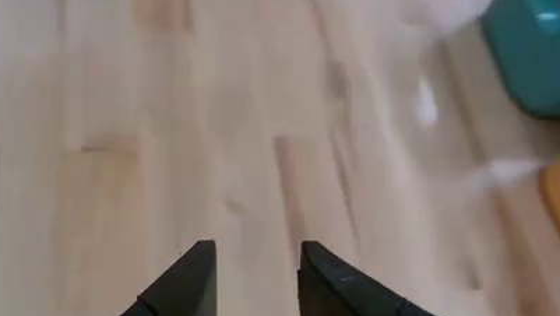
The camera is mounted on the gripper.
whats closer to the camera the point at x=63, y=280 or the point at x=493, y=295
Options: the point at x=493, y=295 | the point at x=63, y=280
the point at x=63, y=280
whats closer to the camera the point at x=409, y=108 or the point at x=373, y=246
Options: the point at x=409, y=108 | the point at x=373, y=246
the point at x=373, y=246
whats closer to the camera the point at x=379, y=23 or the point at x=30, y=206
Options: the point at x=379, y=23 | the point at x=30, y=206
the point at x=30, y=206
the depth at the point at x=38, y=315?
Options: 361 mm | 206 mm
206 mm
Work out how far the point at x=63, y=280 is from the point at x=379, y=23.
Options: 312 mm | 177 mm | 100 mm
312 mm
